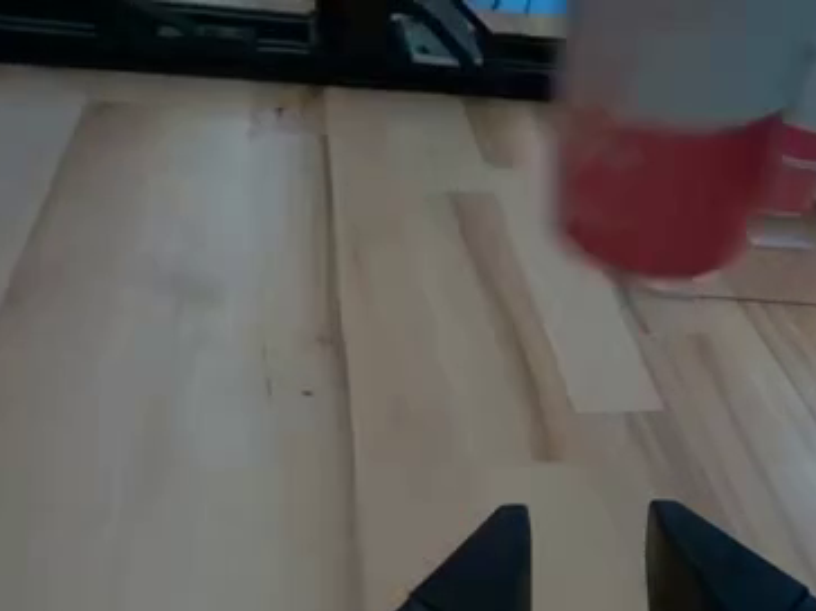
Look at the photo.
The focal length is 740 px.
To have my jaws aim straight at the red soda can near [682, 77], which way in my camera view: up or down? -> up
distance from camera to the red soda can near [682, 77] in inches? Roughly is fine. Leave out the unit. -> 7
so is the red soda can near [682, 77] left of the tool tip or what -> no
